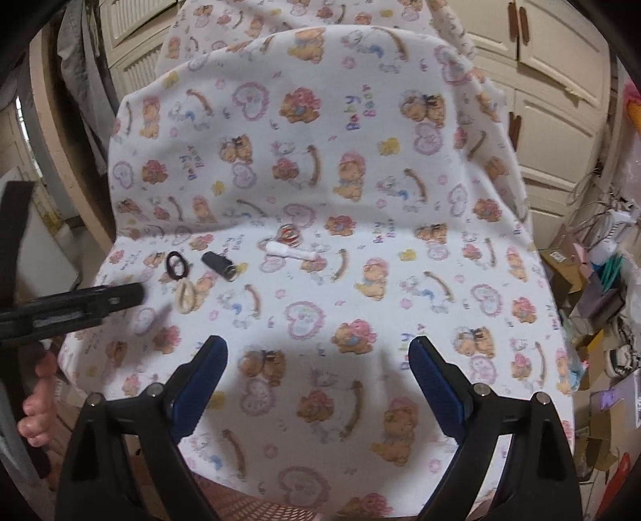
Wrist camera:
the point at (438,391) depth from viewpoint: 7.7 centimeters
the point at (438,391) → the point at (342,207) length: 19.1 centimeters
range to the point at (201,160): 20.4 centimeters
real distance the point at (139,346) to the point at (201,160): 19.2 centimeters
